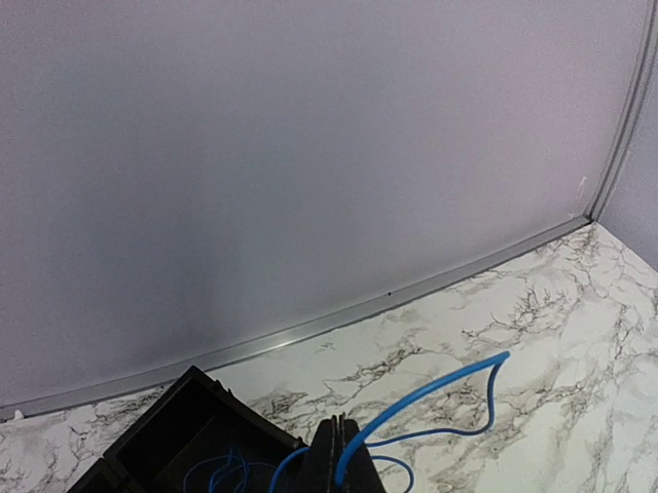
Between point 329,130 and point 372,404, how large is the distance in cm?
27.1

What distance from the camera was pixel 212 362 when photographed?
376 millimetres

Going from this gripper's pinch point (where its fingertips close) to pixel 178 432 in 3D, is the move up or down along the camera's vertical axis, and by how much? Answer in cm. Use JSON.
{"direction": "down", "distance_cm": 11.7}

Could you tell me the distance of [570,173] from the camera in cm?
50.2

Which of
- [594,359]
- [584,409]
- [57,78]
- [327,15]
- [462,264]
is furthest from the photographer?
[462,264]

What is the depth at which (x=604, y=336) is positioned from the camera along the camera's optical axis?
37.9 centimetres

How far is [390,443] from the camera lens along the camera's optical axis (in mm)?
302

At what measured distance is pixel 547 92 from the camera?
367 mm

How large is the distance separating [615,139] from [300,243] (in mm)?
651

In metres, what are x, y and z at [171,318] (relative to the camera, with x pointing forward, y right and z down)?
(0.339, -0.176, 0.070)

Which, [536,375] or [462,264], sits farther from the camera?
[462,264]

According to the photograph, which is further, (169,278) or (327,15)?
(169,278)

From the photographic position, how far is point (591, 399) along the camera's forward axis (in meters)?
0.313

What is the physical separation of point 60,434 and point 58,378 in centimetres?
7.1

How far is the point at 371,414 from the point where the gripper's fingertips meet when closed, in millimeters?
262

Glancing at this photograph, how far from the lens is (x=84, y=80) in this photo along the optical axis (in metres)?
0.180

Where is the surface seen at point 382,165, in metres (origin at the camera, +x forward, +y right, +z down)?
(0.336, 0.047, -0.087)

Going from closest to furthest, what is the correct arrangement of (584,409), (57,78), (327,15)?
(57,78)
(327,15)
(584,409)

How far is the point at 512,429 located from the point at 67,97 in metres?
0.497

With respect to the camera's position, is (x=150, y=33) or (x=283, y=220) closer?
(x=150, y=33)

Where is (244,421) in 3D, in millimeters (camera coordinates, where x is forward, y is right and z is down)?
(254, -75, 137)

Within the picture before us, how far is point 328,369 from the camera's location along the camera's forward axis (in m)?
0.370

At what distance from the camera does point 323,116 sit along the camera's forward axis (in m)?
0.280

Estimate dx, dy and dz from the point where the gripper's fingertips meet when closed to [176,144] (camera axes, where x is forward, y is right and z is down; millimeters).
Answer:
(148, -124, -138)

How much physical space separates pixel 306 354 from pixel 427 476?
0.618ft

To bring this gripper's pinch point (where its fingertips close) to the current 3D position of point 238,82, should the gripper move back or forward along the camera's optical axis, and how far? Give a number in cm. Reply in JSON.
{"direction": "forward", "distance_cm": 14.0}

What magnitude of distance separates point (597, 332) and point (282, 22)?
0.527 m
